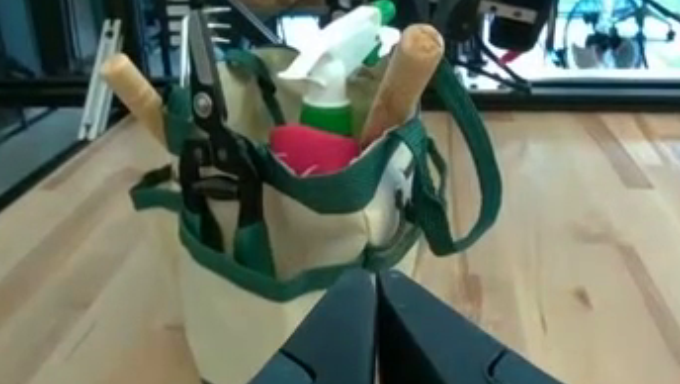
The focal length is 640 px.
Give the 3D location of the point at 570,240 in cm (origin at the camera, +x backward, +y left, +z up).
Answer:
(-46.0, -16.3, -3.4)

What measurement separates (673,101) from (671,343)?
1.417 ft

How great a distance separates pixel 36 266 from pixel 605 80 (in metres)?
0.642

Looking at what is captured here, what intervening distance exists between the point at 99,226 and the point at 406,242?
1.030ft

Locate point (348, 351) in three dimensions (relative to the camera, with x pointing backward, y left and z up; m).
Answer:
(-0.075, -0.001, -0.019)

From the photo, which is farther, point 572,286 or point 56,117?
point 56,117

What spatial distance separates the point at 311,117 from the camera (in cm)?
34.7

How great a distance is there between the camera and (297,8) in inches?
66.34

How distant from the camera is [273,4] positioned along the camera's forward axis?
167.3cm

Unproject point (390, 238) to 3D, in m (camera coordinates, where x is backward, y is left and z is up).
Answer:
(-0.264, -0.020, -0.019)

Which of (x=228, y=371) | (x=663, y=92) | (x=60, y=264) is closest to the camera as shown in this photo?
(x=228, y=371)

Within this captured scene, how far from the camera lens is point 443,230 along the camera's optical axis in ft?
0.886

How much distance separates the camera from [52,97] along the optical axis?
797mm

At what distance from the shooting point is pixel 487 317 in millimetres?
380

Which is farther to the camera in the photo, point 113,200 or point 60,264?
point 113,200

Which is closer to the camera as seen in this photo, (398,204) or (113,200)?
(398,204)

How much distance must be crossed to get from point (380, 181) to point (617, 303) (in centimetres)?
21.5

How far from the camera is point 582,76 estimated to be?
2.563 ft

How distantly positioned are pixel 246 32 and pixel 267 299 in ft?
1.753

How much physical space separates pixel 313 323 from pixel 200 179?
0.639 feet

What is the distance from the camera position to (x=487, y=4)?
52.6 centimetres

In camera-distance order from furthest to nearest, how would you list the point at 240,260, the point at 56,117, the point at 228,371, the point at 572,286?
the point at 56,117 → the point at 572,286 → the point at 228,371 → the point at 240,260

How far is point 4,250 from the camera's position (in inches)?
18.35
